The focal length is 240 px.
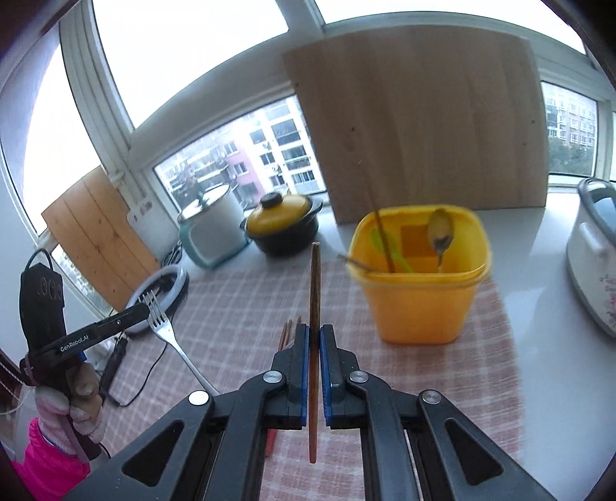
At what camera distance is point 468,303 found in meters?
0.198

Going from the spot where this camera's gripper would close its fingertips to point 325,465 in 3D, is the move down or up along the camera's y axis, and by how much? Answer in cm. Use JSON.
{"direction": "down", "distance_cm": 18.8}

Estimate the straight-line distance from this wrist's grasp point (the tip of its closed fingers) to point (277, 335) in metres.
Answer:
0.253

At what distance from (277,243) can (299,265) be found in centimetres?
6.4

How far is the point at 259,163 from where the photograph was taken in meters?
0.626

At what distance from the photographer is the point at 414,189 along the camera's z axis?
1.443 ft

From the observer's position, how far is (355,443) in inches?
8.32

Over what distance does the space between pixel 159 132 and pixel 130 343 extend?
1.977 feet

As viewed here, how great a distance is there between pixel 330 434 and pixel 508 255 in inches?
15.74

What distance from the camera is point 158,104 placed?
1.546 feet

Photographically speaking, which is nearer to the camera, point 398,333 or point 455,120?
point 398,333

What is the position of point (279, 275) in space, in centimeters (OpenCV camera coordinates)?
(-6.2, 1.5, 47.3)

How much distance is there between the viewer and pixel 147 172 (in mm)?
638

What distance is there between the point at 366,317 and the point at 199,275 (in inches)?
17.92

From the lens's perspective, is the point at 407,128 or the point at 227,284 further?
the point at 227,284

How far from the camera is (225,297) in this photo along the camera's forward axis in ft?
1.578

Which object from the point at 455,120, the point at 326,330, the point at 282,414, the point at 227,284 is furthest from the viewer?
the point at 227,284

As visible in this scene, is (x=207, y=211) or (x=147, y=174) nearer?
(x=207, y=211)

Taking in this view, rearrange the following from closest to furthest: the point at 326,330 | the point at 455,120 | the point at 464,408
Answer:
1. the point at 326,330
2. the point at 464,408
3. the point at 455,120

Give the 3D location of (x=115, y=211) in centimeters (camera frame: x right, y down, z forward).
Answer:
(-61.8, -17.8, 54.9)

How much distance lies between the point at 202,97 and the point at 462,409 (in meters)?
0.767

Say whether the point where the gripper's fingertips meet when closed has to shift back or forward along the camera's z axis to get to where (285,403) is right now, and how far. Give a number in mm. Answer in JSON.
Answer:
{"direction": "back", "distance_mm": 58}

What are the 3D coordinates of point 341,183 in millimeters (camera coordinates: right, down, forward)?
(67, -178, 478)

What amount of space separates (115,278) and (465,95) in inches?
39.21

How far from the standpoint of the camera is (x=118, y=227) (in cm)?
56.1

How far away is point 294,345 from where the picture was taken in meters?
0.102

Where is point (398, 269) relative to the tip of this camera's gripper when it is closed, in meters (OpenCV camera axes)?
(0.110, -0.035, 0.157)
